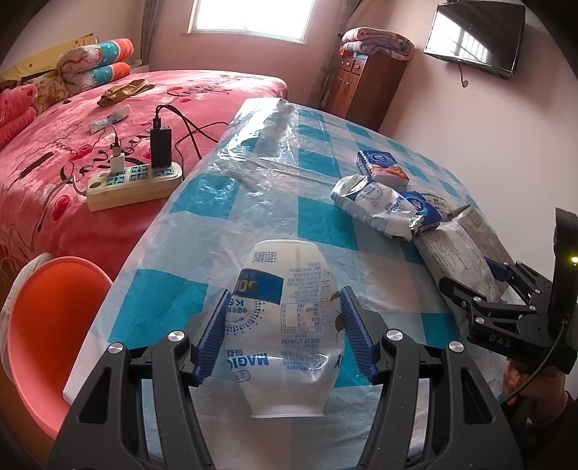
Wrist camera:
How far off is the spot at pixel column 416, row 82 from whoever took this picture? I need it in millimeters. 1001
How far back from the lens is the spot at pixel column 143, row 293? I need it in millimeters. 114
From the camera, how far is the spot at pixel column 136, row 174? I need it in millimeters. 289
How far is the spot at pixel column 322, row 327 from me, looking through this camera? I need it in millimeters. 100
